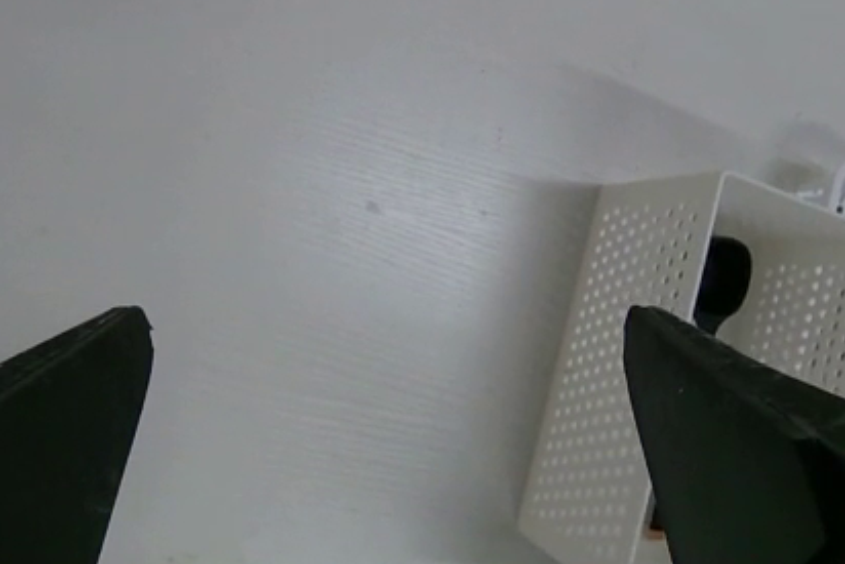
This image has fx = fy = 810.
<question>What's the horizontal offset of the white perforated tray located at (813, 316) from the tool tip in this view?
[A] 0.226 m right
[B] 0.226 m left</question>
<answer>[A]</answer>
